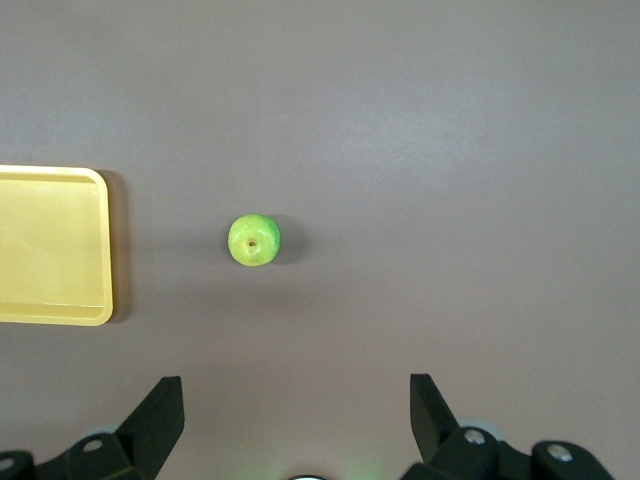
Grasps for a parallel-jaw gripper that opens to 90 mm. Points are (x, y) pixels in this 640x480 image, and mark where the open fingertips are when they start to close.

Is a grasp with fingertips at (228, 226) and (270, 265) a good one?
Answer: Yes

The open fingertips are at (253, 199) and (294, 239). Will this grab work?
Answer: No

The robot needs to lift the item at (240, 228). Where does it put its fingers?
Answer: [[239, 215], [273, 261]]

